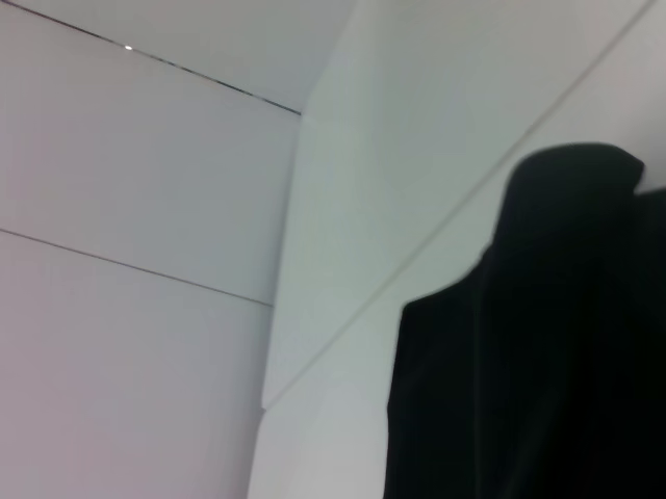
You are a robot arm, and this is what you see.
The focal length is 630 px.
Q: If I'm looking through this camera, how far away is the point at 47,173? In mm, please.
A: 945mm
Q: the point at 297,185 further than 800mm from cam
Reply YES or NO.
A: YES
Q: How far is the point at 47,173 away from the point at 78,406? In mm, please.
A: 353mm
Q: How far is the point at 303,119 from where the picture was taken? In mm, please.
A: 1176mm
